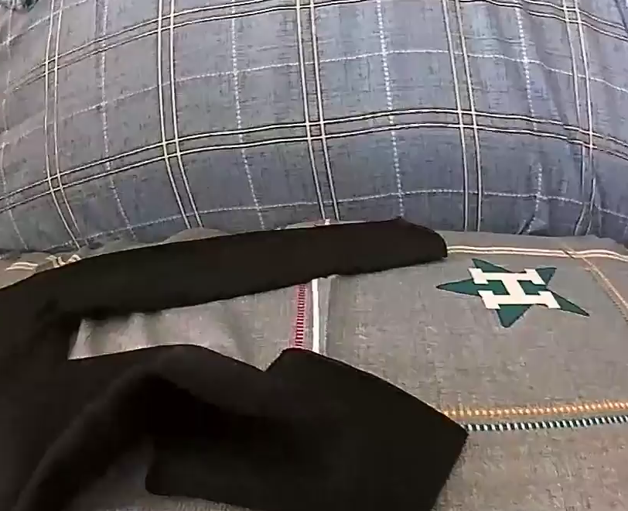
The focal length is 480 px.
Going by depth from the camera, is the spot at pixel 530,324 the nearer one relative to the spot at pixel 269,73?
yep
how far away is the spot at pixel 351,510 from the camera in this shot
0.170m
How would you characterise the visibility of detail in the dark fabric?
Very dark, with little visible detail.
Please determine whether the point at 22,419 is closer to the camera than the spot at pixel 595,40.
yep
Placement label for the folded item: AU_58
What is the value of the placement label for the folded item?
The placement label for the folded item is AU_58.
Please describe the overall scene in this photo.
A piece of black fabric, possibly a garment, is spread over a grey cloth with coloured stitched lines and a green star bearing a pale letter H. Behind it is a blue-grey plaid fabric surface that looks padded. No rigid objects are plainly visible.
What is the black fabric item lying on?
The black fabric item is lying on a grey cloth with stitched decorations.
